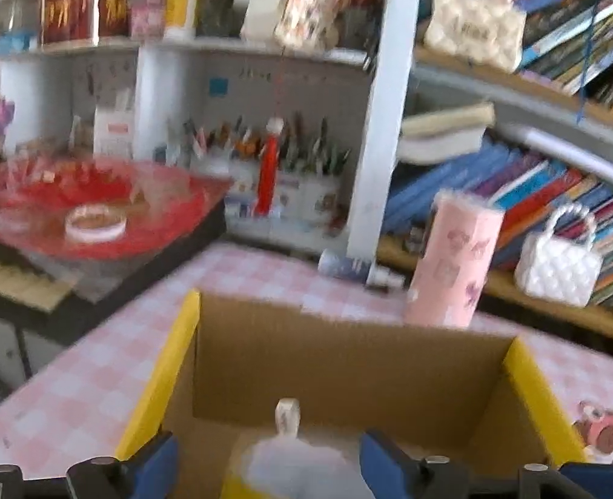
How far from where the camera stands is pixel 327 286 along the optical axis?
1.935 ft

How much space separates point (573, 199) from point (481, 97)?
20.8 centimetres

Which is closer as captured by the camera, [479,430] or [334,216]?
[479,430]

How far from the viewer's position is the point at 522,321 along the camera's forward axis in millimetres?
607

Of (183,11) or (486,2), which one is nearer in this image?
(486,2)

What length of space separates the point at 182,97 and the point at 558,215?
693mm

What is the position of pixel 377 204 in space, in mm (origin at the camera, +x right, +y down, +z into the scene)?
(96, -62, 609)

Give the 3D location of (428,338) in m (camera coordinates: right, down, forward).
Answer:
(0.084, 0.059, 0.299)

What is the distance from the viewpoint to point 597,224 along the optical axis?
1.936ft

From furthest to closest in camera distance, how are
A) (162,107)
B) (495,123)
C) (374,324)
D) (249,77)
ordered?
1. (249,77)
2. (162,107)
3. (495,123)
4. (374,324)

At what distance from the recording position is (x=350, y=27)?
61.5cm

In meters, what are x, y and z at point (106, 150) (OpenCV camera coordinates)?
(-0.371, -0.201, 0.789)

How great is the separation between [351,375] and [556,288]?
423mm

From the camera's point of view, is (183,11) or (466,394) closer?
(466,394)

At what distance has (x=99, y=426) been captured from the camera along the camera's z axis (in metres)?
0.304

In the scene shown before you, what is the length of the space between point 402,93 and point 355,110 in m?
0.284

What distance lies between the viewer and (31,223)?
0.507 meters

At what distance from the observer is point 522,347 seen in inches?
11.41

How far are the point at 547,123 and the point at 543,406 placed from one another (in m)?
0.543

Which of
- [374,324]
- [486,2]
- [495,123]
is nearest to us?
[374,324]

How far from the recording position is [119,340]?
41.3cm

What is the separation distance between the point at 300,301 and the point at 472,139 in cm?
32.8

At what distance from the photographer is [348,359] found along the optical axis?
30.6cm
